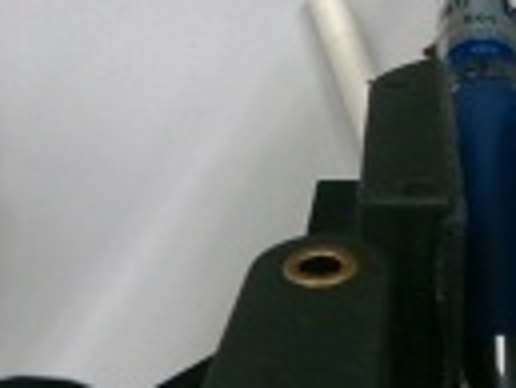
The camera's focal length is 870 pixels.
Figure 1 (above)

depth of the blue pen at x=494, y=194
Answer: About 9.7 centimetres
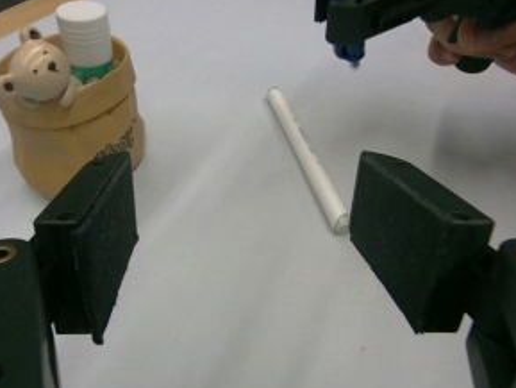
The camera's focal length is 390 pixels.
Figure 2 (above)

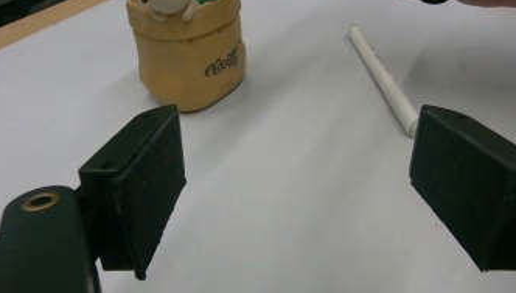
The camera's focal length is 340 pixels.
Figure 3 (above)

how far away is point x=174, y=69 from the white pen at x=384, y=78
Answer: About 16.0 centimetres
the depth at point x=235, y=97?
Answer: About 27.5 centimetres
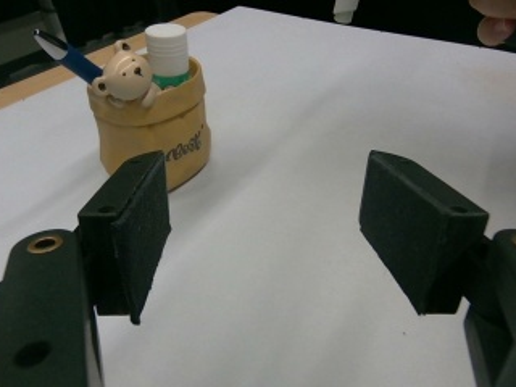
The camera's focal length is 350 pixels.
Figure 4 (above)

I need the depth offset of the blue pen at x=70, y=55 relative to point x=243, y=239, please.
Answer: About -5.2 centimetres
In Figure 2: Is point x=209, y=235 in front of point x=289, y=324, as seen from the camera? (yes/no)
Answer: No
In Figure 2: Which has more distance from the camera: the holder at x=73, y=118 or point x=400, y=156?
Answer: Point x=400, y=156
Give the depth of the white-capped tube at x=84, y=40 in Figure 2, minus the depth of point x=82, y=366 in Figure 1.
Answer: -4.5 centimetres
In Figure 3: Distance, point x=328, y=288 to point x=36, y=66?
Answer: About 32.2 centimetres
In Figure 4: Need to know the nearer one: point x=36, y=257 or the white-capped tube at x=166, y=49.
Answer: Point x=36, y=257
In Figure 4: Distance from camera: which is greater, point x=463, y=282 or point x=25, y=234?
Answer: Point x=25, y=234
